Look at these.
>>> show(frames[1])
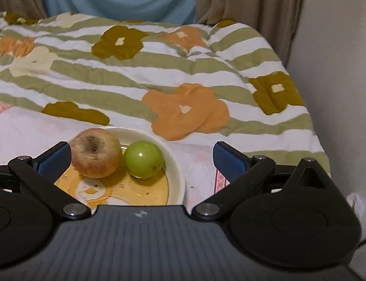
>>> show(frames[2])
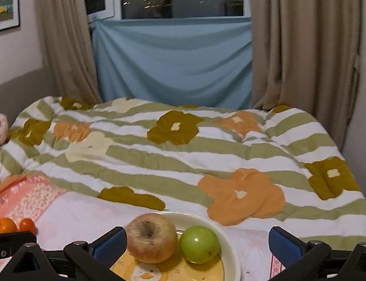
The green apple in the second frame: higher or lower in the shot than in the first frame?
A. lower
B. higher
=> A
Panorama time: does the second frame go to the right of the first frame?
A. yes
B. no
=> B
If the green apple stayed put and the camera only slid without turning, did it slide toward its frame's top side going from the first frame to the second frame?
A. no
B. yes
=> B
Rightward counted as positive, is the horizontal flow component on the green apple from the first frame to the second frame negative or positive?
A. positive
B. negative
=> A
